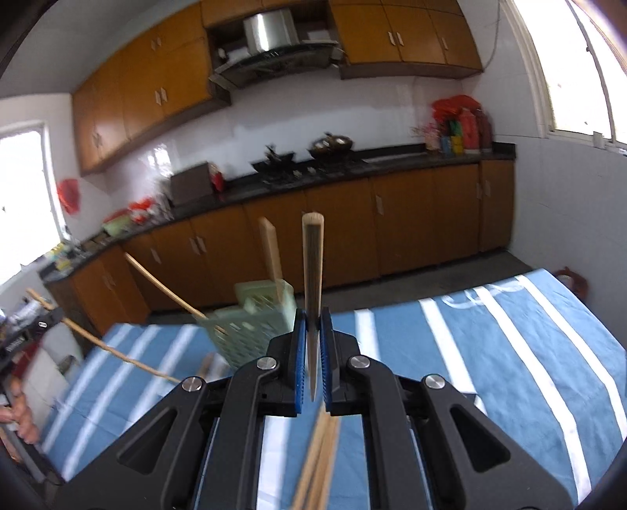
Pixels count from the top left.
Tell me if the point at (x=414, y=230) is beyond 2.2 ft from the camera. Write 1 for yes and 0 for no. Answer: 1
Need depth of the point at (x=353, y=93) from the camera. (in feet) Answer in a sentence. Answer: The image puts the point at (x=353, y=93) at a depth of 5.2 ft.
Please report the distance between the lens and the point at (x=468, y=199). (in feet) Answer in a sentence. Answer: Seen from the camera, the point at (x=468, y=199) lies at a depth of 4.4 ft.
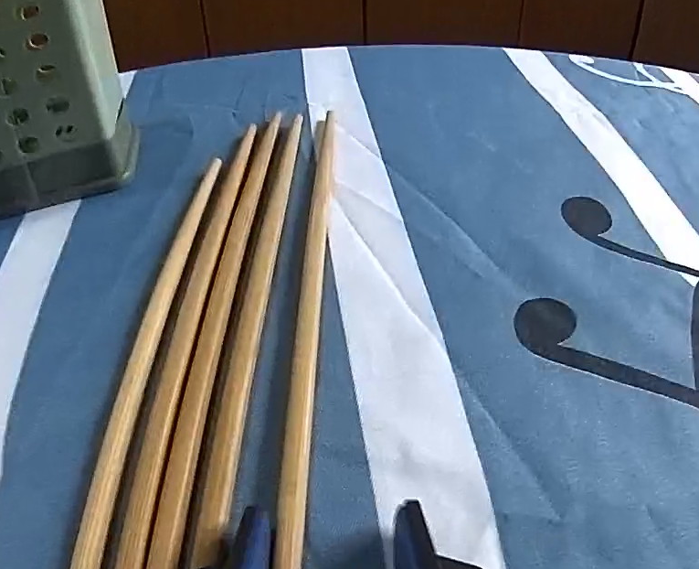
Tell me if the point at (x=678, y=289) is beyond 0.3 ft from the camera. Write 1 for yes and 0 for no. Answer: 1
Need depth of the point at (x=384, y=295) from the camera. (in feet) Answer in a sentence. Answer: The image puts the point at (x=384, y=295) at a depth of 0.6 ft.
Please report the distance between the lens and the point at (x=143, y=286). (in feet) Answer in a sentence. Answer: Seen from the camera, the point at (x=143, y=286) lies at a depth of 0.6 ft.
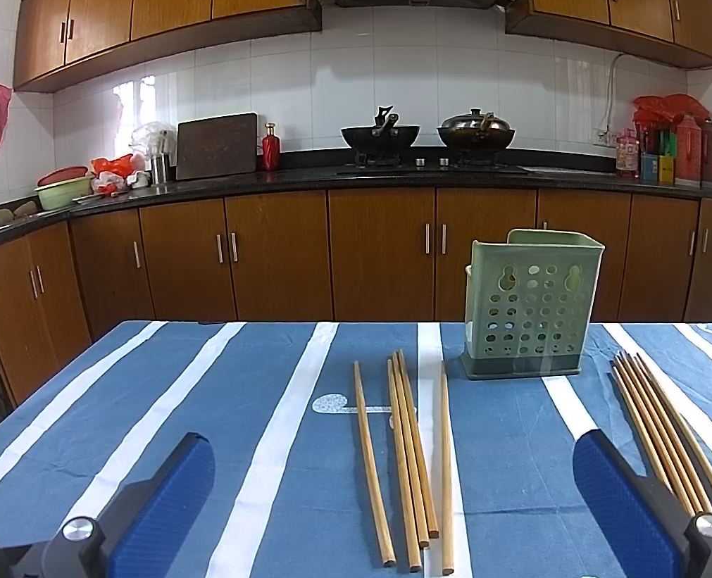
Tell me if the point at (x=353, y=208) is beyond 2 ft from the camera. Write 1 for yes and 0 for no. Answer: 1
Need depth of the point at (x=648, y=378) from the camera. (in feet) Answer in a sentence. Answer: The image puts the point at (x=648, y=378) at a depth of 1.3 ft.
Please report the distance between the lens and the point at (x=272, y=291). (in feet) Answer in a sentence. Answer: Seen from the camera, the point at (x=272, y=291) lies at a depth of 5.3 ft.
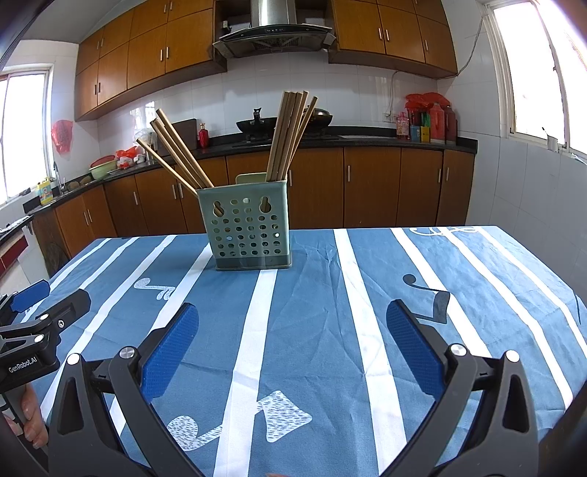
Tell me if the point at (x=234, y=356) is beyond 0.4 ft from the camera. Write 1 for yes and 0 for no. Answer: 1
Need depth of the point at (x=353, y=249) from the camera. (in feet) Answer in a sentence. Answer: The image puts the point at (x=353, y=249) at a depth of 1.4 ft.
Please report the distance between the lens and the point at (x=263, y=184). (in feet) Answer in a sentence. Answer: Seen from the camera, the point at (x=263, y=184) lies at a depth of 1.0 ft.
